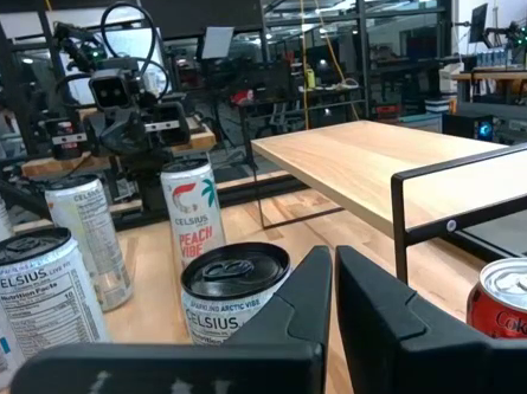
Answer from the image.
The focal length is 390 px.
Q1. If grasping right here misses the black lid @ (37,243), should the retry be further to the right or left in the camera view?
A) left
B) right
A1. A

Q2. If a hook dragged the black lid horizontally until it lined up with the picture's centre, would it move right or left?
A) left
B) right
A2. B

